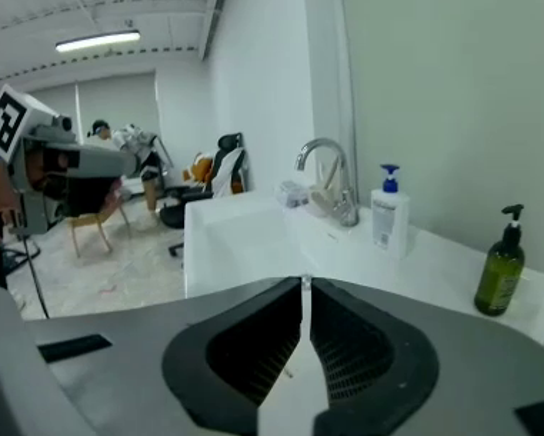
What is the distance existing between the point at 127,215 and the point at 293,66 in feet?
11.322

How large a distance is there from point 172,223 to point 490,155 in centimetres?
187.4

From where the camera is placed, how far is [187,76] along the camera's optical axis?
11.640 feet

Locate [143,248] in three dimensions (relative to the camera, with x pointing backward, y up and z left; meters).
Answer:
(-2.230, -0.353, 1.376)

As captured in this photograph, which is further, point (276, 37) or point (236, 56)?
point (236, 56)

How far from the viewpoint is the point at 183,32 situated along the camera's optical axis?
2.653 metres

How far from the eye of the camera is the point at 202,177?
313.9cm

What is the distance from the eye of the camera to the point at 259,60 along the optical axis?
110.2 cm

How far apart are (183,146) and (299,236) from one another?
397.9 cm

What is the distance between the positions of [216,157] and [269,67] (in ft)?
4.096

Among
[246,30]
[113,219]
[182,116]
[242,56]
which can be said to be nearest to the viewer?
[246,30]

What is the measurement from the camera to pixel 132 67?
3.216 m

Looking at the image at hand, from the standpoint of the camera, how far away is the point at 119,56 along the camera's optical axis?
10.004ft

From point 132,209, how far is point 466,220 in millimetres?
4174

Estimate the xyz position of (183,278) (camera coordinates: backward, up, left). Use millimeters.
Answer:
(-1719, -489, 708)

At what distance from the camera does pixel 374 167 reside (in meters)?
0.749

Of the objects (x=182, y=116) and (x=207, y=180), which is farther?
(x=182, y=116)

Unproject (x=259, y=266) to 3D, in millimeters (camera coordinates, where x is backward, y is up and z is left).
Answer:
(-725, -161, 43)

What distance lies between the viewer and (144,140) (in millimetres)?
2295

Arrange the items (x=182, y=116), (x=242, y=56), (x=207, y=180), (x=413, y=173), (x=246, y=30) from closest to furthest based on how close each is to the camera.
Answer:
(x=413, y=173) → (x=246, y=30) → (x=242, y=56) → (x=207, y=180) → (x=182, y=116)

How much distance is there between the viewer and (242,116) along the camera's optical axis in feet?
5.704

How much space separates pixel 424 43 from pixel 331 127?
17.87 inches
